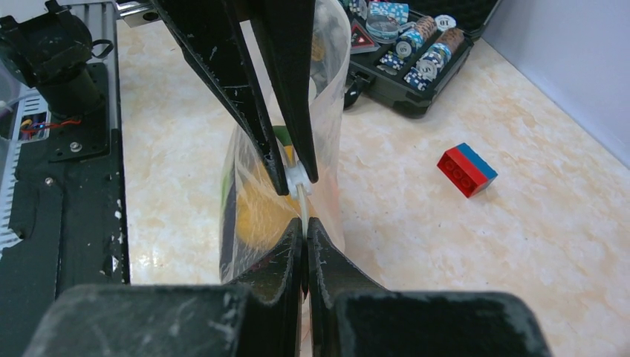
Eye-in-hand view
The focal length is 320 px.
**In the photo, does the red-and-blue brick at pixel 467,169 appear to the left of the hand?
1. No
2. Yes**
1.

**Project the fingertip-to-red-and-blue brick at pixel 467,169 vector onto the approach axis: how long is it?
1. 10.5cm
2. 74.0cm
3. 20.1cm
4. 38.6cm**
3.

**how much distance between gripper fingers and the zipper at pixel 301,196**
2.2cm

